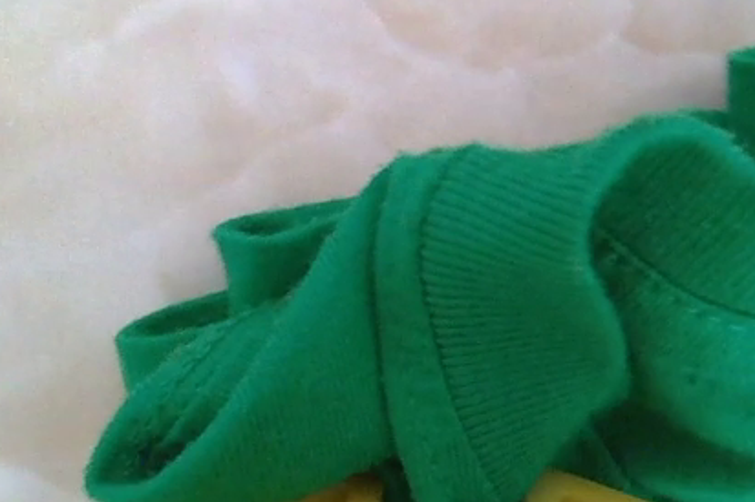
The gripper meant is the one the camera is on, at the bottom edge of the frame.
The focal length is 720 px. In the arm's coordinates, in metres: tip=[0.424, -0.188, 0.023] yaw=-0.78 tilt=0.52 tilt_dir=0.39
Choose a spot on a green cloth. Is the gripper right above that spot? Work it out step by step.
Green cloth: pixel (701, 313)
Spot straight below the gripper: (456, 500)
Error right in the image ≈ 0.021 m
Error up in the image ≈ 0.025 m
Image right, in the arm's axes = (cos(yaw), sin(yaw)) = (cos(-0.78), sin(-0.78)) = (0.711, -0.703)
Image up, in the arm's axes = (-sin(yaw), cos(yaw)) = (0.703, 0.711)
Move = error right × image right + error up × image up = 0.021 × (0.711, -0.703) + 0.025 × (0.703, 0.711) = (0.033, 0.003) m
Target = tip + move = (0.424, -0.188) + (0.033, 0.003) = (0.457, -0.185) m
Length of the move = √(0.033² + 0.003²) = 0.033 m
Lined up (within 0.02 m)? 0.033 ≥ 0.02, so no
